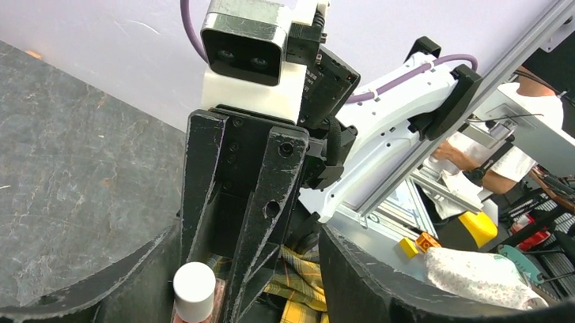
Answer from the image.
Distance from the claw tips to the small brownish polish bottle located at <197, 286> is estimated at 0.035 m.
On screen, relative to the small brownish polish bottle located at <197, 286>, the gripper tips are higher.
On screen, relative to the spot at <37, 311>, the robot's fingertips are higher.
